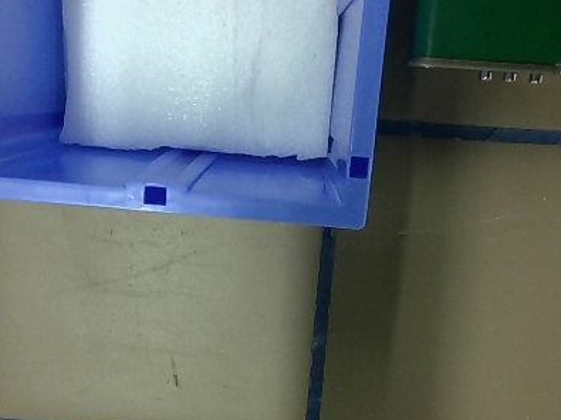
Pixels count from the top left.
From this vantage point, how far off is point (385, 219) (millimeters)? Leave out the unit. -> 452
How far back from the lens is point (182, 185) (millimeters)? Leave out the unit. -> 324
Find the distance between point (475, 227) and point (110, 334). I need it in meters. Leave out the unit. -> 0.268
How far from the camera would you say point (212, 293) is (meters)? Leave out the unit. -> 0.463
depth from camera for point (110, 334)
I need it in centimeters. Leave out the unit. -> 46.9
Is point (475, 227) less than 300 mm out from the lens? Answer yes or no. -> no
